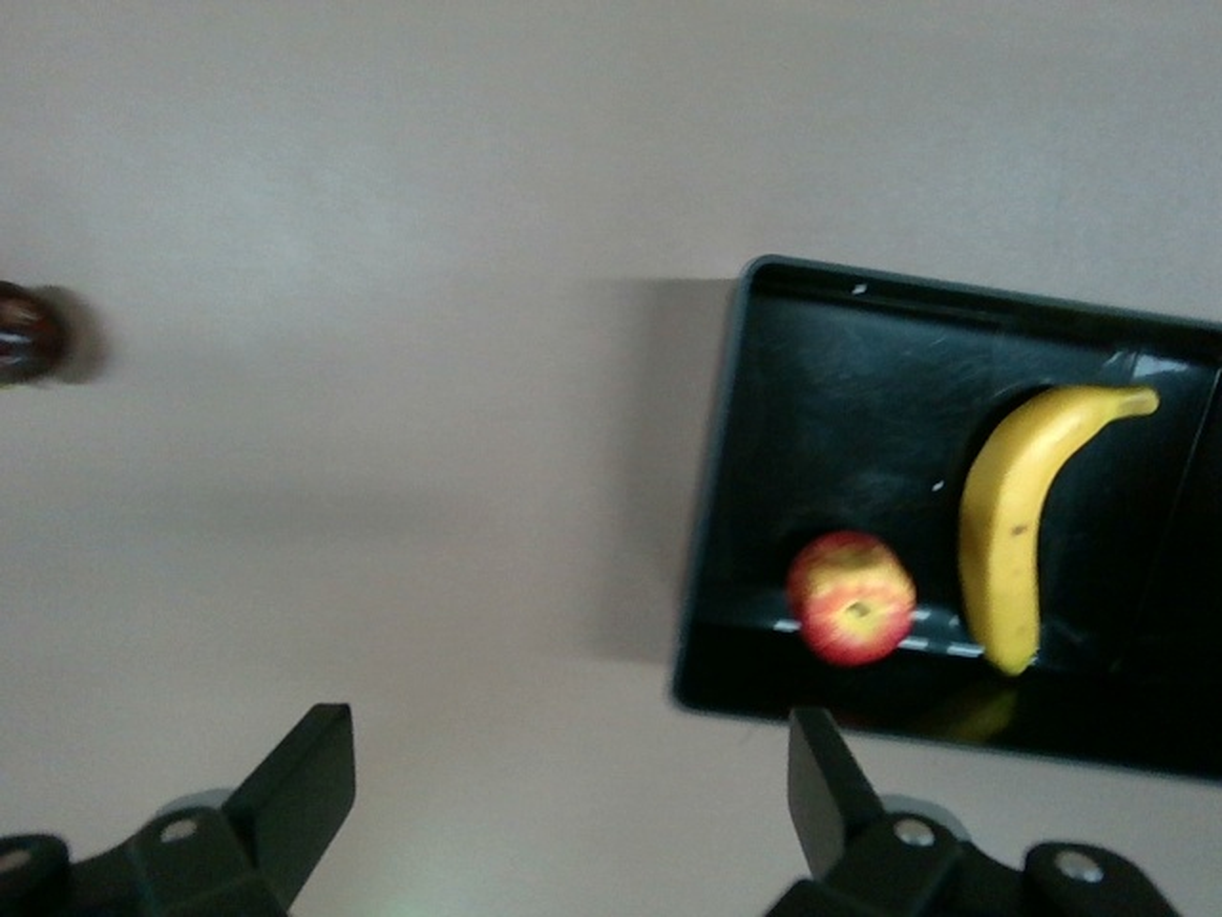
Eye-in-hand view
**Suppose the gripper picks items starting from the bottom of the frame and working up. Which of the banana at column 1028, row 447 or the apple does it pick first?
1) the apple
2) the banana**
1

**To centre the apple by extending the frame, which side should I extend, left or right?
1) left
2) right**
2

**Would a person facing the camera need to reach to their left to get the apple?
1) yes
2) no**
1

**If the gripper ignored the item closer to the image's bottom edge, which of the banana or the apple would it pick?
1) the apple
2) the banana**
2

